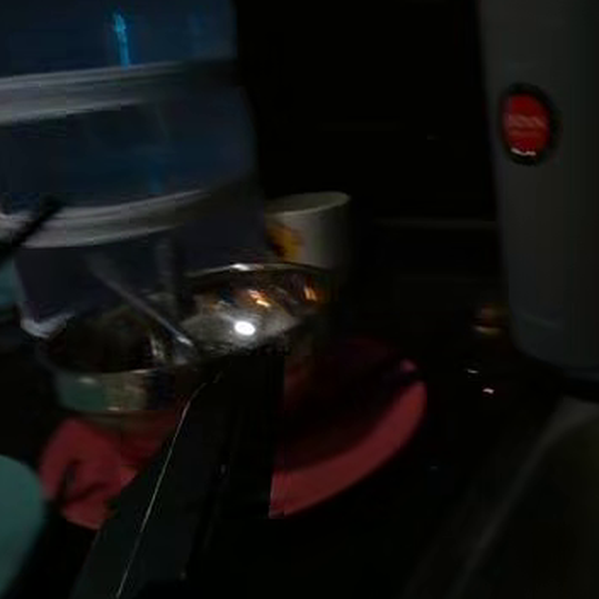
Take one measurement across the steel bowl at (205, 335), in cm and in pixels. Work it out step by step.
Actual span ≈ 14.3 cm
Endpoints: (53, 374), (329, 305)
Apparent span = √((329 - 53)² + (374 - 305)²) = 284 px
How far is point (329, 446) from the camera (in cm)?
37.3
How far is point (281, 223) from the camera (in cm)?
59.6
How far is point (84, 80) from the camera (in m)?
0.48
